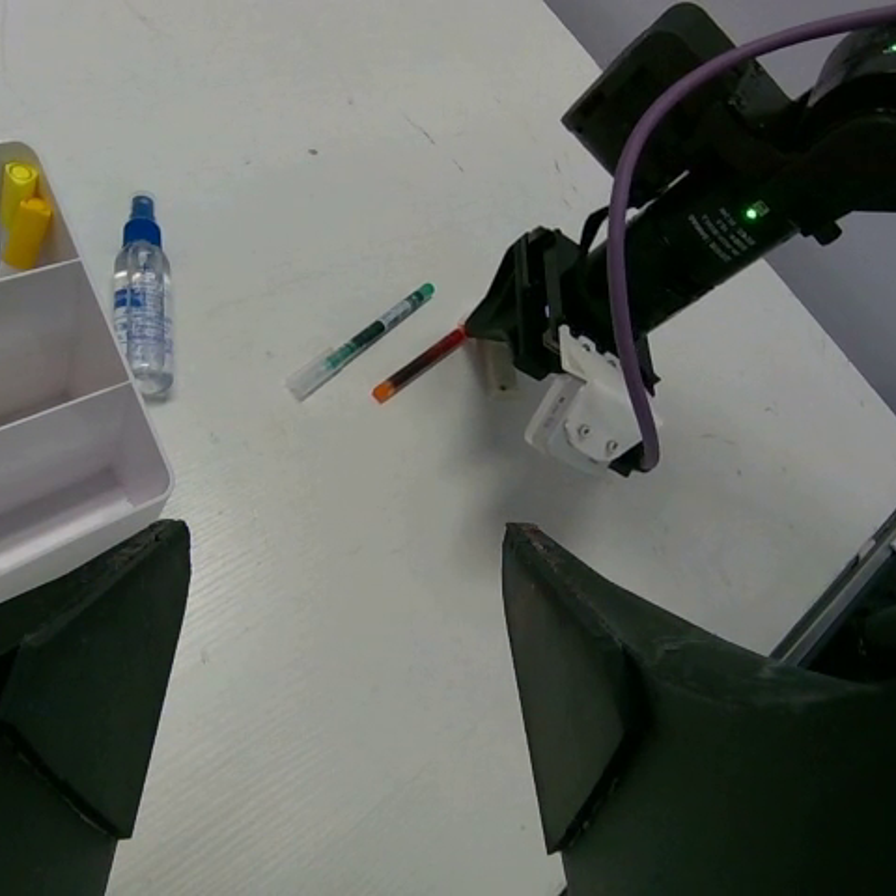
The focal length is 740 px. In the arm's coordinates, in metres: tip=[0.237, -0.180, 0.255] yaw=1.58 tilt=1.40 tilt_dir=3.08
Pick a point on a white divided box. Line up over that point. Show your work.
White divided box: at (60, 471)
Spot straight below the gripper: (169, 719)
Error right in the image ≈ -0.071 m
Error up in the image ≈ 0.105 m
Image right, in the arm's axes = (cos(yaw), sin(yaw)) = (cos(1.58), sin(1.58)) = (-0.009, 1.000)
Image up, in the arm's axes = (-sin(yaw), cos(yaw)) = (-1.000, -0.009)
Move = error right × image right + error up × image up = -0.071 × (-0.009, 1.000) + 0.105 × (-1.000, -0.009) = (-0.104, -0.072) m
Goal = tip + move = (0.237, -0.180) + (-0.104, -0.072) = (0.133, -0.252) m
Distance to move = √((-0.104)² + (-0.072)²) = 0.126 m
Lined up already (within 0.02 m)? 0.126 ≥ 0.02, so no
